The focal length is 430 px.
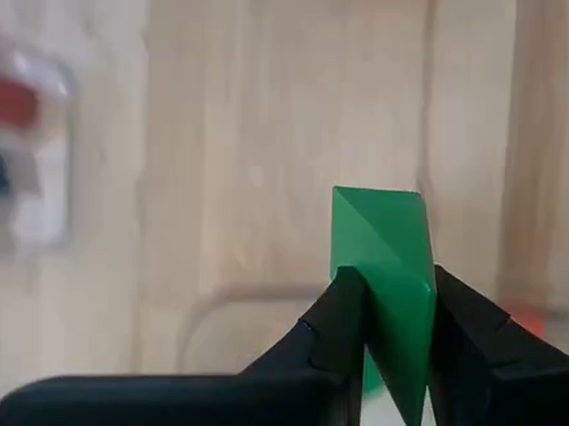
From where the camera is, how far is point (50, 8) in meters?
0.339

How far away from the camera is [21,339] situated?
1.189 ft

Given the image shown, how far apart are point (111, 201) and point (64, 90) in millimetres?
92

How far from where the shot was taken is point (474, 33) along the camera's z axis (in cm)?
22.3

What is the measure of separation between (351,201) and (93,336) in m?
0.292

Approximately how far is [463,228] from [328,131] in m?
0.098

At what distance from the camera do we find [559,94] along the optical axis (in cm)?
20.8

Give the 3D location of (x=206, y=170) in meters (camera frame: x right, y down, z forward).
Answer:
(-0.051, -0.028, 0.292)

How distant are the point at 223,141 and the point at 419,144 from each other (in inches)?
5.01

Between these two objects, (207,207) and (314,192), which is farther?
(207,207)

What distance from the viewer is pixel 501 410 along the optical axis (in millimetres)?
48

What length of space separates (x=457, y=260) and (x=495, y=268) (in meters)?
0.021

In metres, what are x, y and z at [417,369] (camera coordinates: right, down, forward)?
(0.026, 0.030, 0.079)

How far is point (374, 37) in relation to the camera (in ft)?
0.805

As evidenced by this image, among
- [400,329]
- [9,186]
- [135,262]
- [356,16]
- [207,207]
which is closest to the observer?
[400,329]

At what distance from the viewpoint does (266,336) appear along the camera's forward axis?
11.00 inches

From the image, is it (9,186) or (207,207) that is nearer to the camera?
(207,207)

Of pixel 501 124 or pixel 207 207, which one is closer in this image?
pixel 501 124

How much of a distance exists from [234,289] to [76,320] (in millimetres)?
138

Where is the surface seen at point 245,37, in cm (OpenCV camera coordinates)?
(-2.4, -11.3, 27.8)

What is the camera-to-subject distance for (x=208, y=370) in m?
0.297

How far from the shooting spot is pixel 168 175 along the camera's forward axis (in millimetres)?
304

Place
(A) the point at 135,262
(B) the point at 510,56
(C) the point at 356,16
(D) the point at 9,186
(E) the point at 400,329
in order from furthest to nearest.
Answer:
(D) the point at 9,186
(A) the point at 135,262
(C) the point at 356,16
(B) the point at 510,56
(E) the point at 400,329
